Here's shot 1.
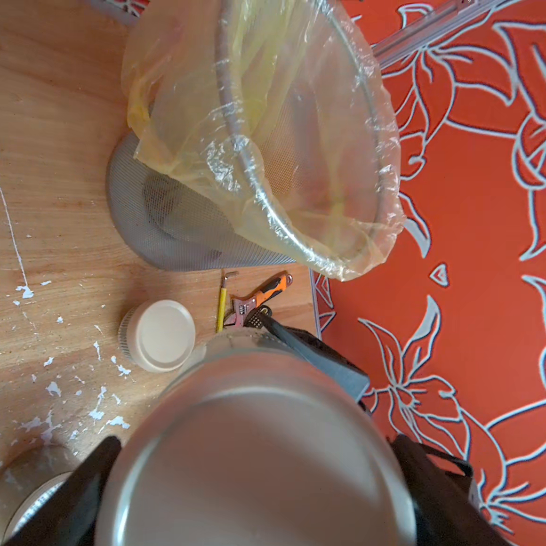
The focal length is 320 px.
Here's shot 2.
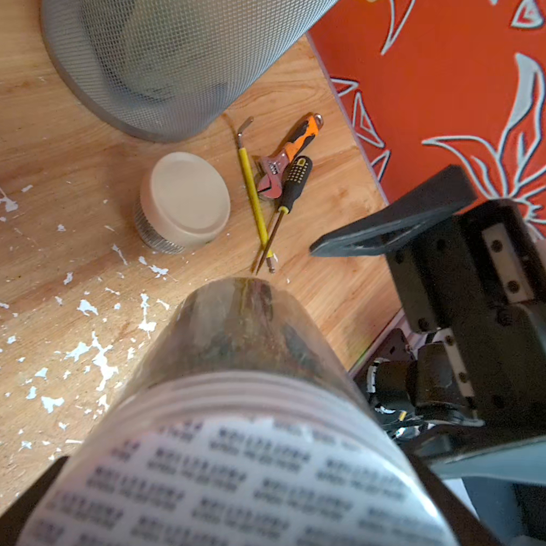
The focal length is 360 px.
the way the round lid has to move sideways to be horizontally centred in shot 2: right.
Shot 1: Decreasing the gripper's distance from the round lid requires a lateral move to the left.
